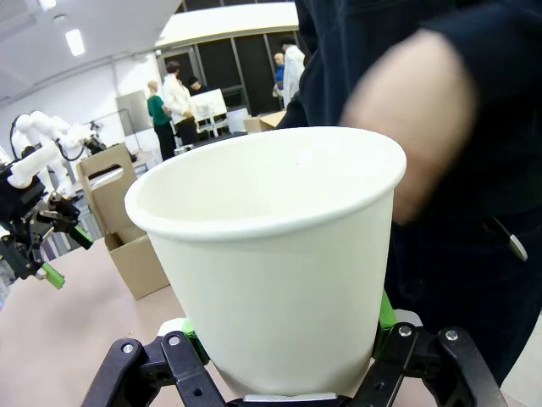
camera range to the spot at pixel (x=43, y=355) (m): 0.33
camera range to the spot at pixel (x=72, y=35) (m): 3.16
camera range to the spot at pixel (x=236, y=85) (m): 6.06
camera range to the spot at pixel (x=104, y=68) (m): 4.94
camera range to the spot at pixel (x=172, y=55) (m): 5.40
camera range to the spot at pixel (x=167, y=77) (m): 3.73
